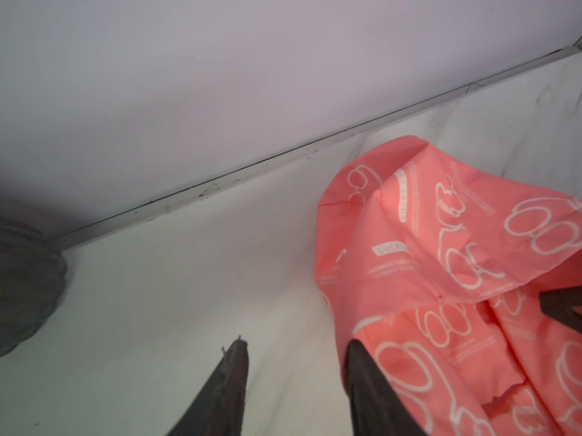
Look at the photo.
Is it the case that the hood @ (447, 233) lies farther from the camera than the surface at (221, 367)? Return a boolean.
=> true
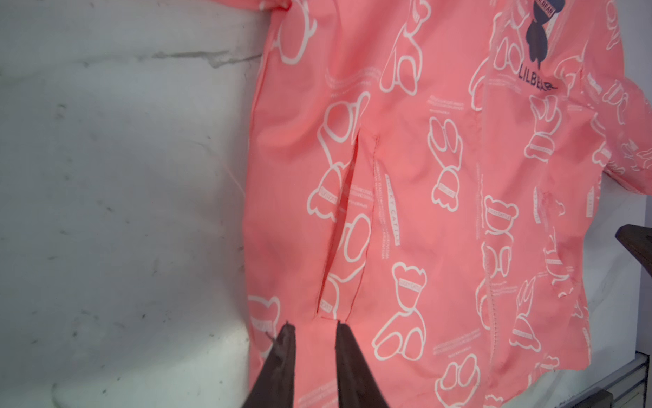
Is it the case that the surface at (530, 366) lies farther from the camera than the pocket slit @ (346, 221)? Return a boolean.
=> true
